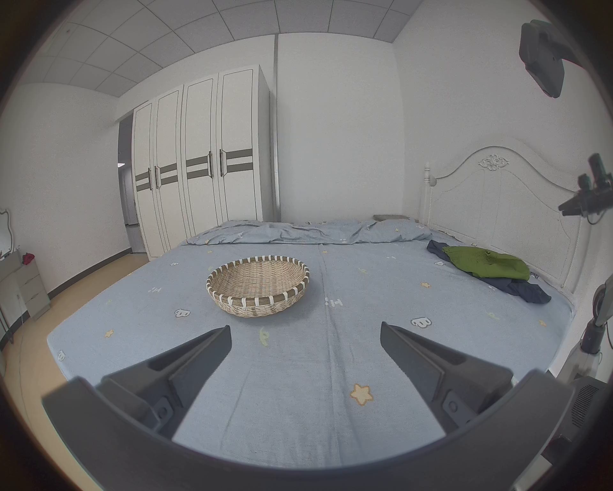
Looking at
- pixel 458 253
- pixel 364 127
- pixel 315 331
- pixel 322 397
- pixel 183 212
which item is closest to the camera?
pixel 322 397

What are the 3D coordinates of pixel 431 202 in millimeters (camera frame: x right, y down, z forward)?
(1133, -395, 1255)

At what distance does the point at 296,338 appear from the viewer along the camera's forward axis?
0.314m

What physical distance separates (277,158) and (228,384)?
193.9cm

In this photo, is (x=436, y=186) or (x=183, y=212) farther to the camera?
(x=183, y=212)

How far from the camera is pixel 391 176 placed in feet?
5.881

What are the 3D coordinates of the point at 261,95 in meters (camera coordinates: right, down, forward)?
(-0.412, -1.394, 1.181)

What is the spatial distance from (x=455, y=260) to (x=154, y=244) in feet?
8.501

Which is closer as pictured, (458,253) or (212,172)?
(458,253)

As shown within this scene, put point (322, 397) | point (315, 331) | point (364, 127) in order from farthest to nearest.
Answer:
point (364, 127) > point (315, 331) > point (322, 397)

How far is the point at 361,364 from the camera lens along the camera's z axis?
0.817 ft

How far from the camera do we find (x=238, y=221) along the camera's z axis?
1.293 m

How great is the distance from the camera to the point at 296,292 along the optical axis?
0.355 m

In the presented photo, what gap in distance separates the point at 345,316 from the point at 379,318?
0.273 feet

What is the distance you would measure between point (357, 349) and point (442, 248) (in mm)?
731

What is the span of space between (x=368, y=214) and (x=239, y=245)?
1.564 metres

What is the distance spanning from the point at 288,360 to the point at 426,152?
1916mm

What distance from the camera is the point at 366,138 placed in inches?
65.38

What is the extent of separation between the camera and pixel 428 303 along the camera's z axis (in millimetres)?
384

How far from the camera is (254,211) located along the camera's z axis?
1.413 m

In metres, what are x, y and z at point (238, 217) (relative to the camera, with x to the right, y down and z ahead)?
(-0.618, -0.260, 1.425)

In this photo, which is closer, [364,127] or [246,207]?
[246,207]

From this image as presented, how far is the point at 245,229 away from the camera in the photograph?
1022 mm
